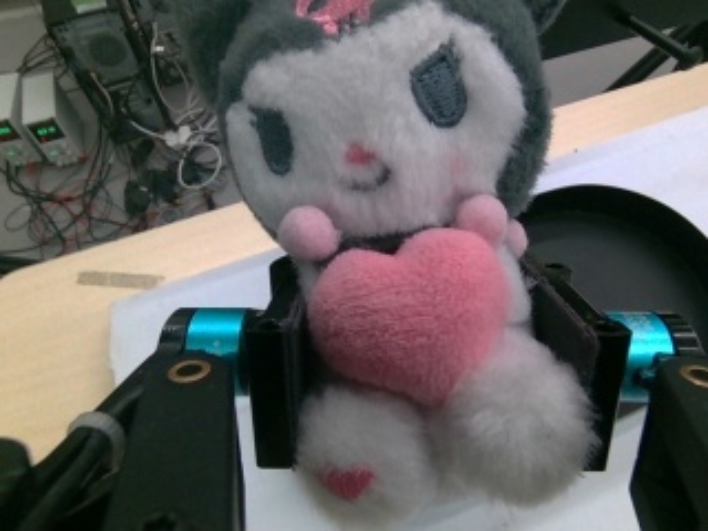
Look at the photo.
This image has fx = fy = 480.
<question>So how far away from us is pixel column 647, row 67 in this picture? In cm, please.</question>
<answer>Depth: 127.1 cm.</answer>
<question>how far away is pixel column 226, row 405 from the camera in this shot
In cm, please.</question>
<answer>6.3 cm.</answer>
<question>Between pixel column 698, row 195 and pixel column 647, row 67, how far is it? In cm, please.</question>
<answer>Just about 114.5 cm.</answer>
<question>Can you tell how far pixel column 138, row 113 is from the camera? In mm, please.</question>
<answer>The depth is 1330 mm.</answer>
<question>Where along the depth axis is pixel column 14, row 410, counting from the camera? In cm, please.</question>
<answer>It's roughly 32.2 cm from the lens.</answer>
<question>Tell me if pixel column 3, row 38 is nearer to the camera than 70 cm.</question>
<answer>no</answer>
